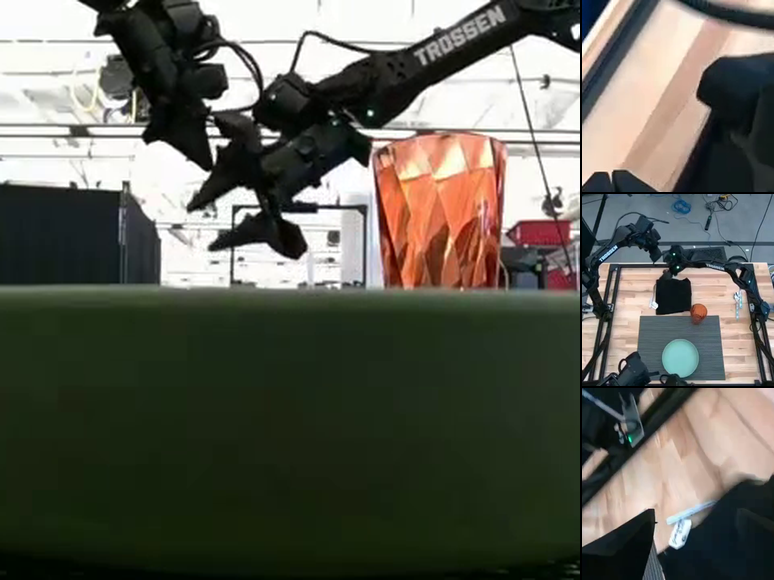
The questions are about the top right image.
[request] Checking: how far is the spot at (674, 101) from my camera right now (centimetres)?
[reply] 39 cm.
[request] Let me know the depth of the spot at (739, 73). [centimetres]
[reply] 21 cm.
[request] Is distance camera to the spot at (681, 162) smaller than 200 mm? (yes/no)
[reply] No.
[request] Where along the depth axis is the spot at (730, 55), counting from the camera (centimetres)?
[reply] 42 cm.
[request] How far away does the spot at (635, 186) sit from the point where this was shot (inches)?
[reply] 4 in.
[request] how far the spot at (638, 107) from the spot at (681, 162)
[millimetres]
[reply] 66 mm.
